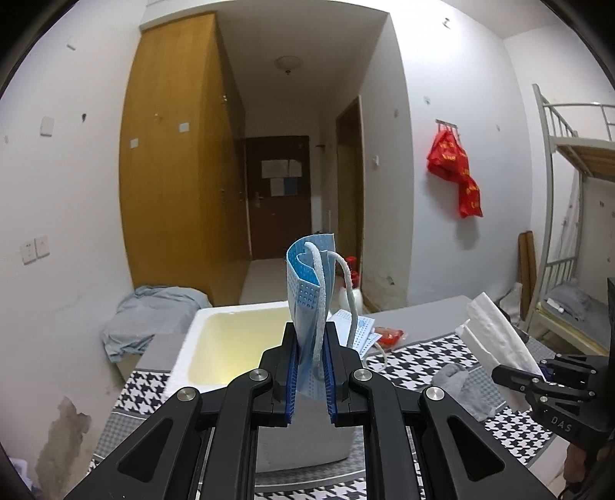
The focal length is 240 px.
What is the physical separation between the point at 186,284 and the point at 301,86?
2.867 m

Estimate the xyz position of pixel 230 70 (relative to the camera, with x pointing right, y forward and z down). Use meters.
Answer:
(-0.826, 1.724, -2.046)

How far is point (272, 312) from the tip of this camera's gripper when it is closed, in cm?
19.6

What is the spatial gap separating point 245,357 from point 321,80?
319.8cm

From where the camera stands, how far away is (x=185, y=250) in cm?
129.8

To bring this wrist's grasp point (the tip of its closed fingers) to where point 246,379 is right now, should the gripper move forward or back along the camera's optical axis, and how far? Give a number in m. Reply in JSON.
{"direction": "back", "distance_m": 0.055}

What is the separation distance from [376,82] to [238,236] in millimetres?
2224

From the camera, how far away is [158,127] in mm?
1037

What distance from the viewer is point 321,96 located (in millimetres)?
2883

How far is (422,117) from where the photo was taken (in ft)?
3.821

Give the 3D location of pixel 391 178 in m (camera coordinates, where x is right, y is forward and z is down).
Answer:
(0.593, 1.555, -0.645)

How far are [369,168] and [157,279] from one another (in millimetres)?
1878

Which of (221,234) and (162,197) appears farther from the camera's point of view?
(221,234)

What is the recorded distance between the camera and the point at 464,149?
1.259 metres

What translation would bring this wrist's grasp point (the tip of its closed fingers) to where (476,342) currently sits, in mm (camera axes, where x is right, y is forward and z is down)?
(164, 51, 39)

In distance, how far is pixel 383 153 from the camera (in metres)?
1.611

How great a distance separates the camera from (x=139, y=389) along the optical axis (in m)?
0.323

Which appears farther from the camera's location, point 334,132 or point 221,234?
point 334,132

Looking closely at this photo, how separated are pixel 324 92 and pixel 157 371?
141.64 inches

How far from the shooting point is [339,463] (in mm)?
225

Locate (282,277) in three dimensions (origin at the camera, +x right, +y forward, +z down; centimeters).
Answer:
(-35.0, 309.7, 13.5)

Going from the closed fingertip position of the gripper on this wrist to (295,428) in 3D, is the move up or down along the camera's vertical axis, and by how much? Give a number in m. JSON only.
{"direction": "down", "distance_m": 0.117}

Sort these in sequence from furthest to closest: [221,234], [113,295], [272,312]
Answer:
1. [221,234]
2. [113,295]
3. [272,312]

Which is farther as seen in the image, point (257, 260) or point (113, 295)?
point (257, 260)

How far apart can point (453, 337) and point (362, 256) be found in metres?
1.829

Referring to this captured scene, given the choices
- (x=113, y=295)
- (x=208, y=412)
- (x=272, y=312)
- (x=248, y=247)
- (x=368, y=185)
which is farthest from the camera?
(x=248, y=247)

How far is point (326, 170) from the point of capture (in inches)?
127.66
